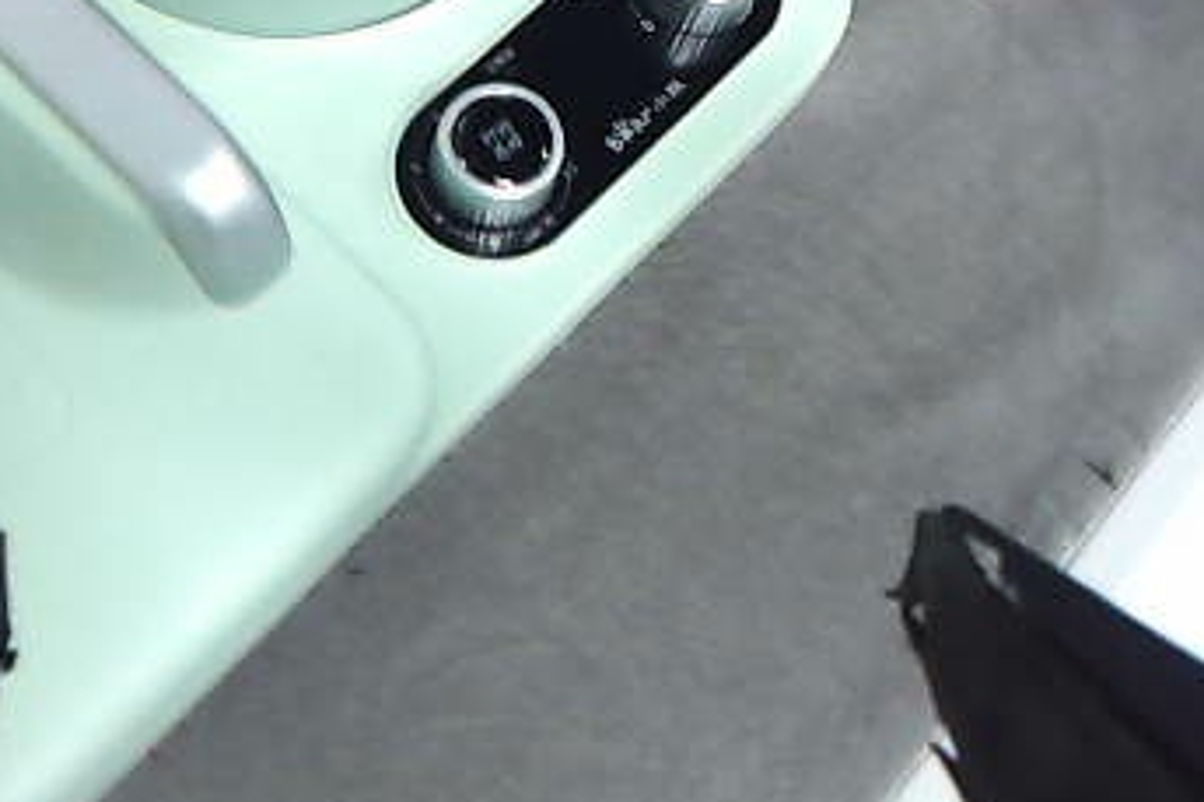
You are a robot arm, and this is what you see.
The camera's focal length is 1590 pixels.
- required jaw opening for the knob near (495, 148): 33 millimeters
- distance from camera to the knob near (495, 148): 403 millimeters
